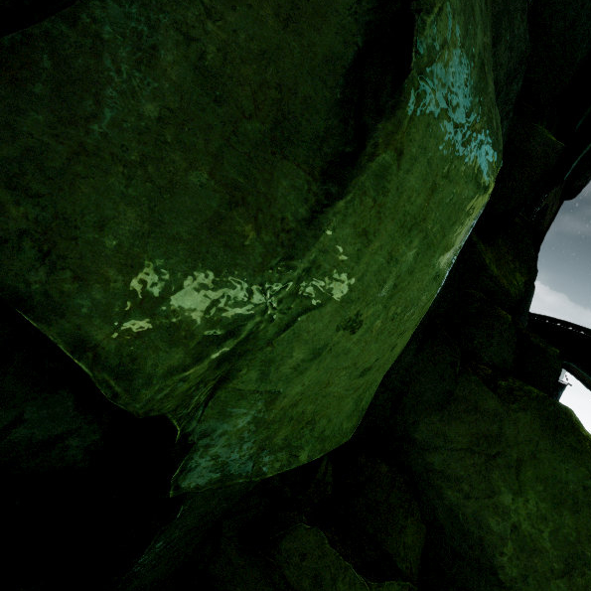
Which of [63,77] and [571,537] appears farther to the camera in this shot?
[571,537]

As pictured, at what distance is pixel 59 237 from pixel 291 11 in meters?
1.22

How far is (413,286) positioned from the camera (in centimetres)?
209

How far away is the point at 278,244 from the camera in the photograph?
4.34 feet

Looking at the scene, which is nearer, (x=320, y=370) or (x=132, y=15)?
(x=132, y=15)

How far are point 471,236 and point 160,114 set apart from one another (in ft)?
20.5

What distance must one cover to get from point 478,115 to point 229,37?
1.53 meters

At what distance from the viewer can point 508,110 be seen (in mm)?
4609

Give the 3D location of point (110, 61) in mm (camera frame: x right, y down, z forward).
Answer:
(-588, -746, 1035)

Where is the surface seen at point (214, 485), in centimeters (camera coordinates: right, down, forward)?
(-53, 124, 207)

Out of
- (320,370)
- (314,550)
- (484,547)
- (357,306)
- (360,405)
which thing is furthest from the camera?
(484,547)

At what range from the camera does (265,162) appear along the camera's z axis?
1.27 meters

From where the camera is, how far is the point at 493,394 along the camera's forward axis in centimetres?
478

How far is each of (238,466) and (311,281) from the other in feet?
4.63

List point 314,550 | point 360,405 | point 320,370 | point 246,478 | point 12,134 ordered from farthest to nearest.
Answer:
point 314,550 → point 360,405 → point 246,478 → point 320,370 → point 12,134

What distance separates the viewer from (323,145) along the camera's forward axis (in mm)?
1378

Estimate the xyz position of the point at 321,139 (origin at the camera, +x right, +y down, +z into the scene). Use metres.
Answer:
(0.11, -0.67, 1.38)

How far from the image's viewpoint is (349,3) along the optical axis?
1394mm

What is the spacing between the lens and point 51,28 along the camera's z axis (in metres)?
0.99

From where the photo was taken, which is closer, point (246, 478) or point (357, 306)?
point (357, 306)

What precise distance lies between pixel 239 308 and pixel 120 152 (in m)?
0.66

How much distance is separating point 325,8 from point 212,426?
2.00 meters

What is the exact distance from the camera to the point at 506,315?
217 inches
